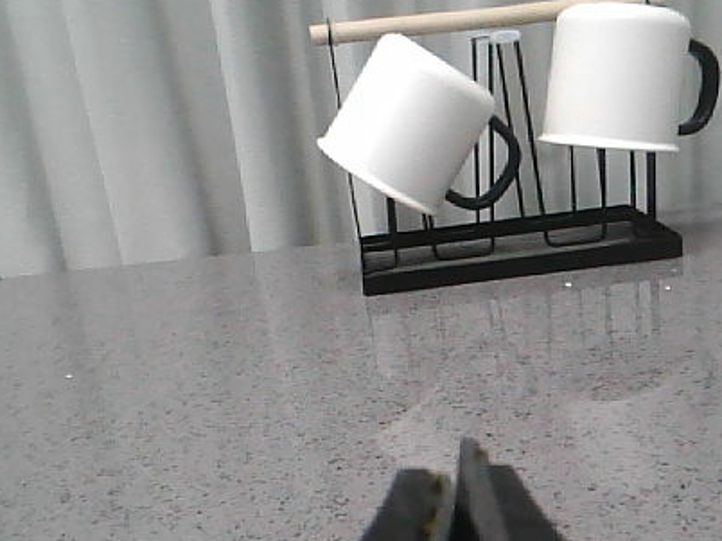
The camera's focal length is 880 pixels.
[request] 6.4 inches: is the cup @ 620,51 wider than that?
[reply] no
